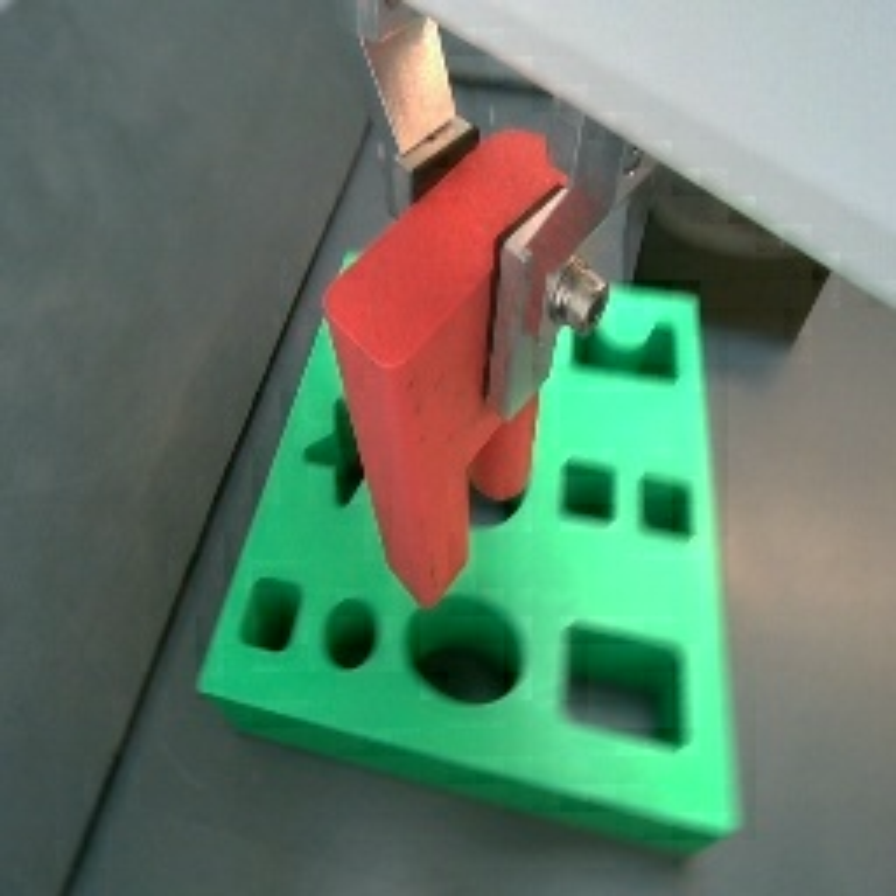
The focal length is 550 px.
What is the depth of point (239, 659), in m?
0.254
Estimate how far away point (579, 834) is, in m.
0.259
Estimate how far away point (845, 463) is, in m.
0.343
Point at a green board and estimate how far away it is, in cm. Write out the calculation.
Position in the image: (575, 670)
Endpoints: (226, 603), (714, 564)
Apparent size = sqrt((714 - 226)^2 + (603 - 564)^2) = 490 px
Real size ≈ 23.7 cm
Depth = focal length * real size / apparent size = 550 * 23.7 / 490 = 26.6 cm
